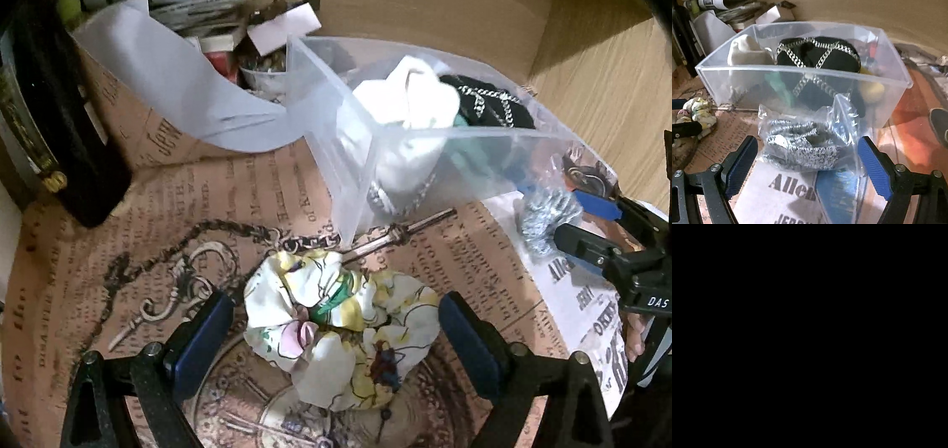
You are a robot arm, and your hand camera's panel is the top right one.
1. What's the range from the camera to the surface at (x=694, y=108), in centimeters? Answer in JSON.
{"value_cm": 17.7}
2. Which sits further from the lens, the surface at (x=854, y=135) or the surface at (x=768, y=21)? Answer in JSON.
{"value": "surface at (x=768, y=21)"}
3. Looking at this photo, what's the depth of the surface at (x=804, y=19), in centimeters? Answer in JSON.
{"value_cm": 31.9}
